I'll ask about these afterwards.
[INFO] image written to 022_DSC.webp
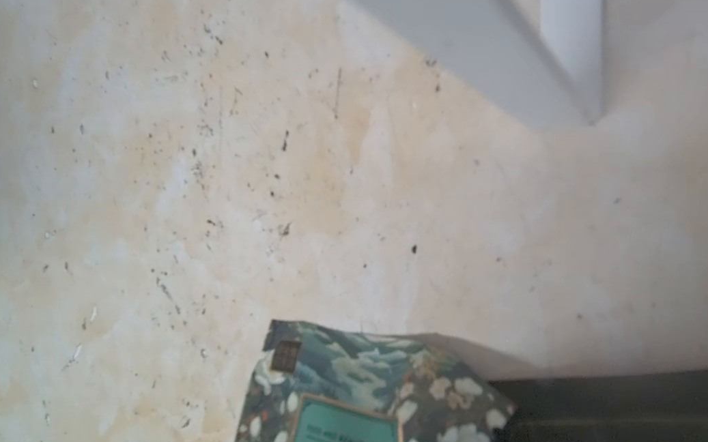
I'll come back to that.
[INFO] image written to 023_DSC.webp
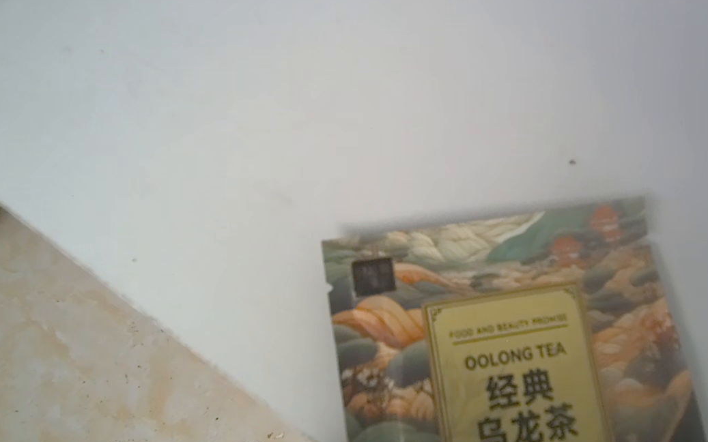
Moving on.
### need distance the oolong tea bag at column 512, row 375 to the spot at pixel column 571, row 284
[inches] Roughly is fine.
Roughly 1 in in a straight line.

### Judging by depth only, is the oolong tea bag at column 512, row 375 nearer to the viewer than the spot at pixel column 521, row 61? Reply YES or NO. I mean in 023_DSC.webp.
YES

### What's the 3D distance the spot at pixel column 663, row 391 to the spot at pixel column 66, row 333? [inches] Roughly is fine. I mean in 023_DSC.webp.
Around 20 in, point to point.

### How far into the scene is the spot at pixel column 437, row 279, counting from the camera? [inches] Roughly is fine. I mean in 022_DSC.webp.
About 4 in from the camera.

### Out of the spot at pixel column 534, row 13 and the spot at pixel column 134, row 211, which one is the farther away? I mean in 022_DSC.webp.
The spot at pixel column 134, row 211 is the farther one.

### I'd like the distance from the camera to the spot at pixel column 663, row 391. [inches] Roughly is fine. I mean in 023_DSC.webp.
Roughly 4 in.

